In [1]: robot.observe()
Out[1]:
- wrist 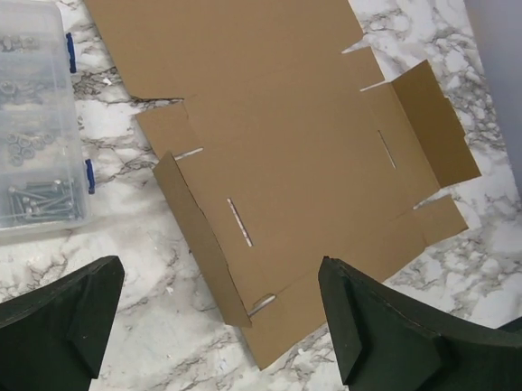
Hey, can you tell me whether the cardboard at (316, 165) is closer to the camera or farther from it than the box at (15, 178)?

farther

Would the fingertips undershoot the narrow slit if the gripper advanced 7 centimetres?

yes

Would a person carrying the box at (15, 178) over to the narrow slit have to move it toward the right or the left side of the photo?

right

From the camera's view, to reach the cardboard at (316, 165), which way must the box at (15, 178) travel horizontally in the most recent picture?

right

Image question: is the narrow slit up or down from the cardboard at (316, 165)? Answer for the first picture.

down

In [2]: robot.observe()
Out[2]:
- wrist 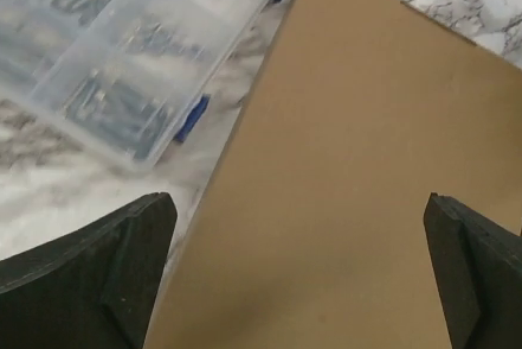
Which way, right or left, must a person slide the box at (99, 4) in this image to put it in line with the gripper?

right

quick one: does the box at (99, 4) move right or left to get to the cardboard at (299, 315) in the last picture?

right

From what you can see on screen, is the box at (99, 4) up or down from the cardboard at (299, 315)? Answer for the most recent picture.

up

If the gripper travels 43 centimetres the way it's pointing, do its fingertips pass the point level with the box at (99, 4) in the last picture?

yes

